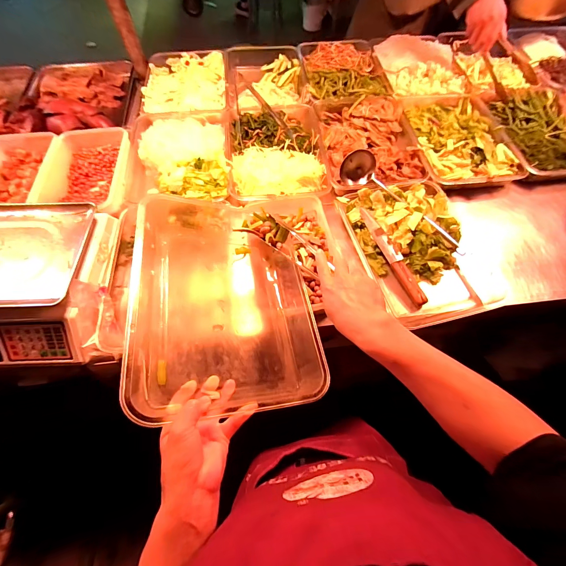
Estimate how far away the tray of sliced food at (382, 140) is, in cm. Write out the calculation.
Edges: (329, 167), (417, 147)
Actual size ≈ 24.8 cm
Apparent size = √((417 - 329)² + (167 - 147)²) = 90 px
Focal length ≈ 290 px
Distance = focal length · actual size / apparent size = 290 · 24.8 / 90 = 79.9 cm
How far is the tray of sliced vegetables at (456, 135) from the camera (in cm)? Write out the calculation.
Edges: (401, 100), (526, 175)
Actual size ≈ 40.4 cm
Apparent size = √((526 - 401)² + (175 - 100)²) = 146 px
Distance = focal length · actual size / apparent size = 290 · 40.4 / 146 = 80.2 cm
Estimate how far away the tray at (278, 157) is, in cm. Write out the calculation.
Edges: (229, 153), (323, 153)
Actual size ≈ 25.3 cm
Apparent size = 323 - 229 = 94 px
Distance = focal length · actual size / apparent size = 290 · 25.3 / 94 = 78.1 cm
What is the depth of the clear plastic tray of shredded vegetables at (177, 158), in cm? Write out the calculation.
Edges: (139, 158), (226, 158)
Actual size ≈ 23.6 cm
Apparent size = 226 - 139 = 87 px
Distance = focal length · actual size / apparent size = 290 · 23.6 / 87 = 78.7 cm
